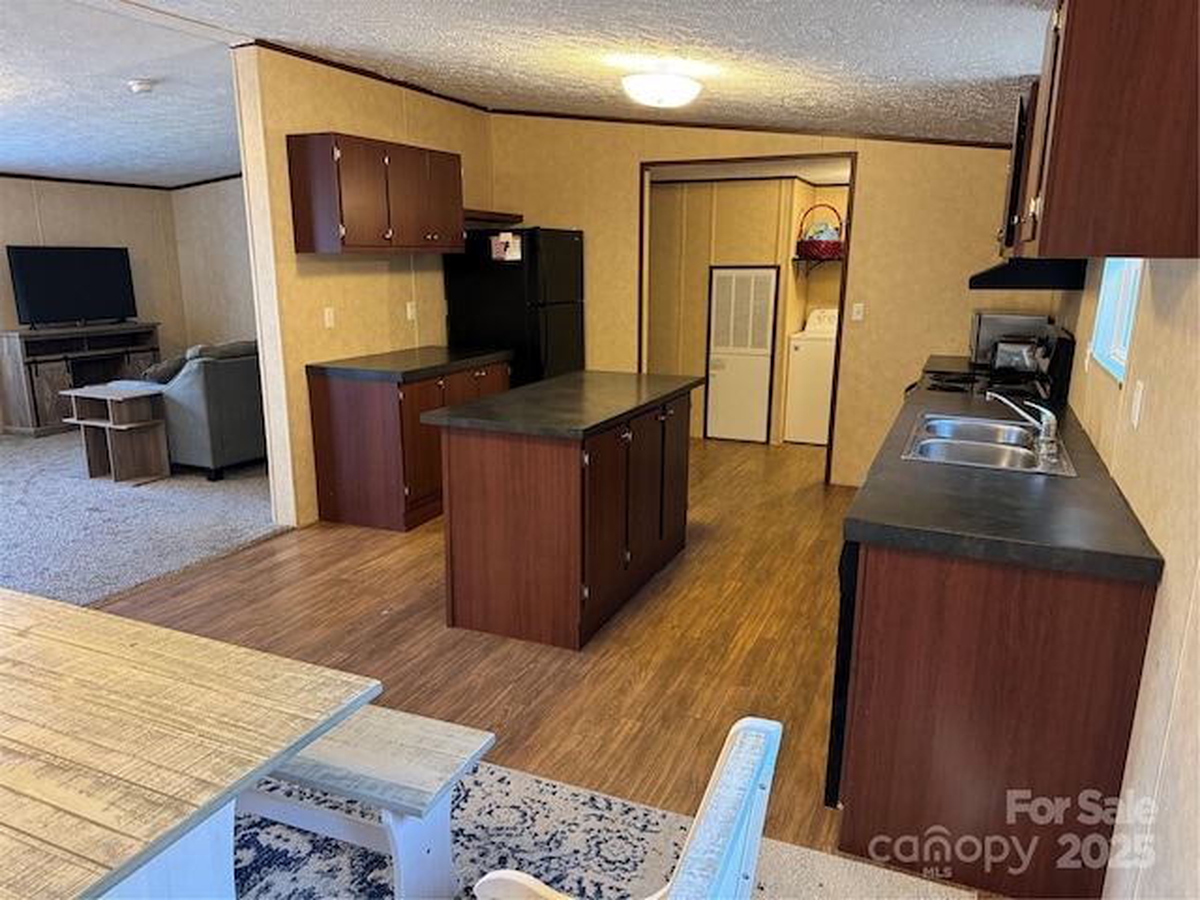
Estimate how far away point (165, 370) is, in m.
5.664
